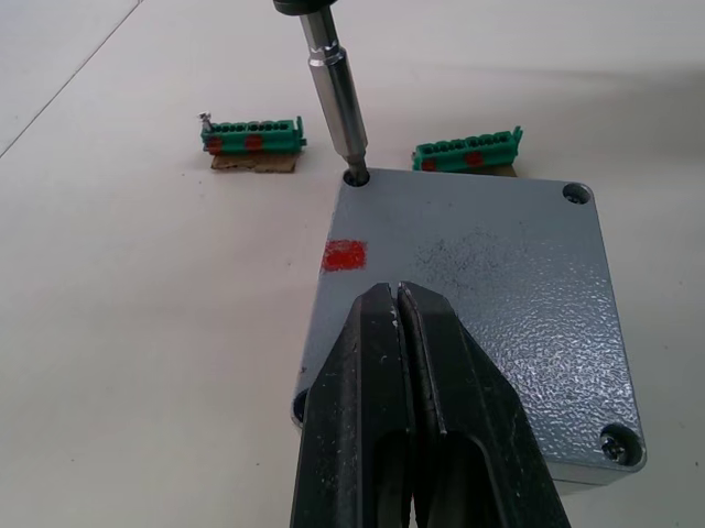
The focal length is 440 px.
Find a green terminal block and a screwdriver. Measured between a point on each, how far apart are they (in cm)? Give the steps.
Green terminal block: pixel (488, 149), depth ≈ 17.1 cm
Screwdriver: pixel (332, 74), depth ≈ 9.0 cm
Difference across the image ≈ 5.8 cm
Depth difference = 17.1 - 9.0 = 8.1 cm
Distance = sqrt(difference across the image^2 + depth difference^2) = sqrt(5.8^2 + 8.1^2) = 10.0 cm
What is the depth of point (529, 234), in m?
0.112
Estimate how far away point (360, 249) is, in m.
0.111
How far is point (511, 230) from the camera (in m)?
0.113
